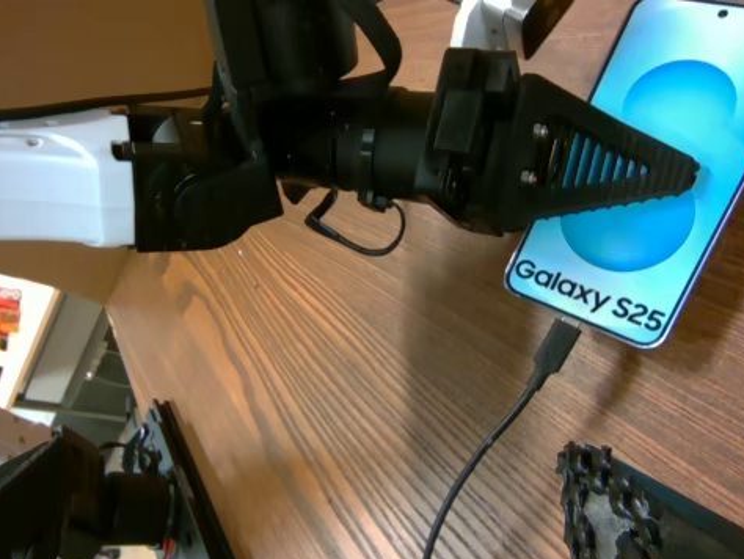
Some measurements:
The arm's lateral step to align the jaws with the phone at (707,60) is 16cm to the right.
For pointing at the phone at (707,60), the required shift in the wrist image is up.
